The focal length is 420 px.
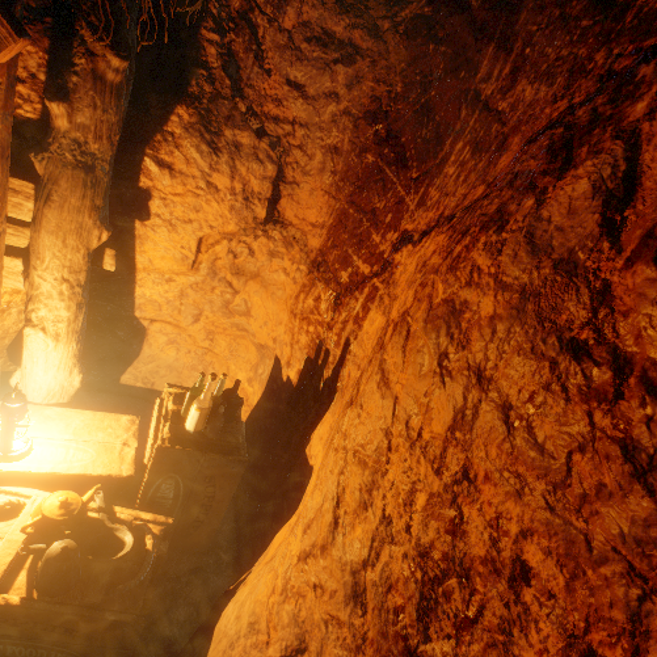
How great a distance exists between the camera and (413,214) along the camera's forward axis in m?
2.29

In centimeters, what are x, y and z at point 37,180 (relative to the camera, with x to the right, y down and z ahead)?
(-180, -91, 269)

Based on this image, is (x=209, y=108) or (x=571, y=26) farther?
(x=209, y=108)

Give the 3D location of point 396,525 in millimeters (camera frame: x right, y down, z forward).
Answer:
(240, 691, 1421)

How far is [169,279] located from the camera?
3618mm

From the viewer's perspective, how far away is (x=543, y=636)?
97 centimetres

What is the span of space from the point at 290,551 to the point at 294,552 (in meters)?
0.06

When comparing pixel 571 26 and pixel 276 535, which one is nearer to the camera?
pixel 571 26

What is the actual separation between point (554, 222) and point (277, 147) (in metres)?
2.45

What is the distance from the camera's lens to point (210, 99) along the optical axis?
9.78 feet

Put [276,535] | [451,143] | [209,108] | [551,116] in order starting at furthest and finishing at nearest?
[209,108] > [276,535] > [451,143] > [551,116]

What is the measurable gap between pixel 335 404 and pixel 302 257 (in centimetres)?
123

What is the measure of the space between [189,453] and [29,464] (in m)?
0.97

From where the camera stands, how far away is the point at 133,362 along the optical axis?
4144 mm

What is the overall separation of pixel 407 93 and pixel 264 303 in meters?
1.89

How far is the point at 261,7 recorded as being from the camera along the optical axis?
9.47 feet

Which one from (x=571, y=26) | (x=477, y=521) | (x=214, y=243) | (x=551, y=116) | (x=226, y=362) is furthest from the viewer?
(x=226, y=362)

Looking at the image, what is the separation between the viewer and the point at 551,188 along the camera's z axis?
48.2 inches

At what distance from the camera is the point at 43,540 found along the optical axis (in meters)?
2.30

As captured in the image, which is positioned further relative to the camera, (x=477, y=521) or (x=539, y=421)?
(x=477, y=521)

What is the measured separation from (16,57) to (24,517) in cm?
243

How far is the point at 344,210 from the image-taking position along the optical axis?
9.60 feet

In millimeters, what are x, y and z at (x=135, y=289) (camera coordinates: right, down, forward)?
(-1645, -324, 3644)
